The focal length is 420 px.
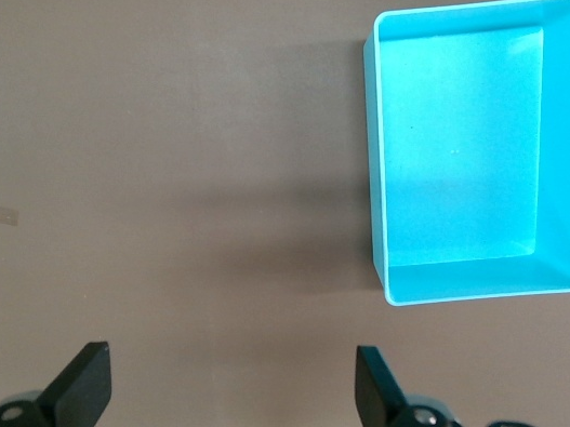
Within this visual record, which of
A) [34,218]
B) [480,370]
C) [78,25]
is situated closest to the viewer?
[78,25]

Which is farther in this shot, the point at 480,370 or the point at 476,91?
the point at 480,370

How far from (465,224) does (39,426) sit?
0.56 m

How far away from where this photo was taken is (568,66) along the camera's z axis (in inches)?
19.38

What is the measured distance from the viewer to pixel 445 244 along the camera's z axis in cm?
58.0

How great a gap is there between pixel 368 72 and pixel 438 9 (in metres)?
0.10

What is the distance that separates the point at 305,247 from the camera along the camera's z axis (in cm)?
57.4

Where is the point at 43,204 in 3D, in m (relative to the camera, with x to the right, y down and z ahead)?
(-0.329, -0.012, 0.552)

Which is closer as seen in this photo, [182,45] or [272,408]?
[182,45]

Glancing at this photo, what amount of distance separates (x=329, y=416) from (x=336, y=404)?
2.3 cm

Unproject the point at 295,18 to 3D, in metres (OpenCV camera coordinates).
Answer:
(0.013, -0.242, 0.513)

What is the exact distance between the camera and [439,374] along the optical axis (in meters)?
0.62

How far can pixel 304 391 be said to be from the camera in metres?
0.62

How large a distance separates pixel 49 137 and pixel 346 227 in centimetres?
41.4

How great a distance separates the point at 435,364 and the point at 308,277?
22.7 centimetres

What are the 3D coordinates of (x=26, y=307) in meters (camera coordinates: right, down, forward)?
(-0.372, 0.135, 0.582)

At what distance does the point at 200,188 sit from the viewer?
0.55m

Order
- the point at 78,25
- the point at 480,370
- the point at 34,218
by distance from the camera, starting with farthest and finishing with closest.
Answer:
the point at 480,370
the point at 34,218
the point at 78,25

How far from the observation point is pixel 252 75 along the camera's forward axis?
526 millimetres

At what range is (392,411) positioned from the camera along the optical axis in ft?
0.38

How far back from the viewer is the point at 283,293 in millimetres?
588

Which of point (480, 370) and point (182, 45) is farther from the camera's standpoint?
point (480, 370)

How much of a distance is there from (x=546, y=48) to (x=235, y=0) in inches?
15.26
